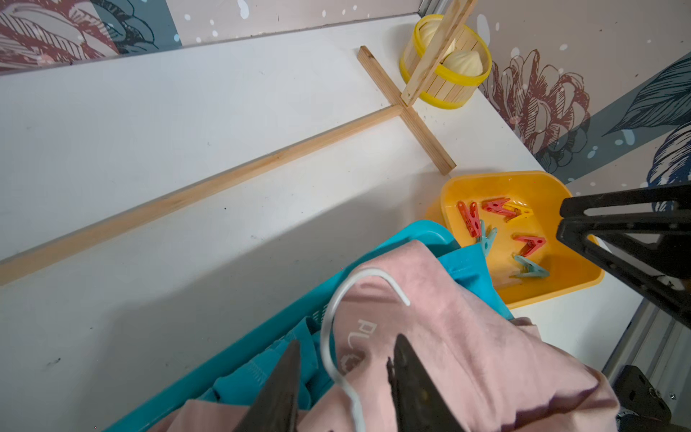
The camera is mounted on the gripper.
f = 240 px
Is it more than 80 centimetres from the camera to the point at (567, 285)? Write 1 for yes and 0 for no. 0
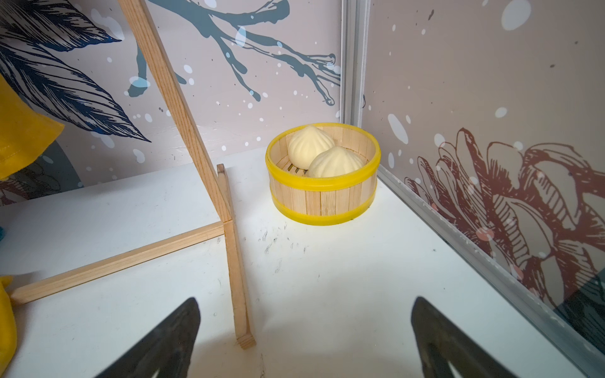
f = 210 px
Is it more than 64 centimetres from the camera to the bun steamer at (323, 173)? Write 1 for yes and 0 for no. 0
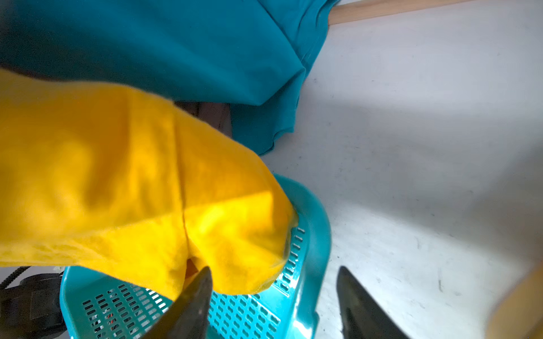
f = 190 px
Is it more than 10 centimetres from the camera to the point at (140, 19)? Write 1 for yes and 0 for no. 1
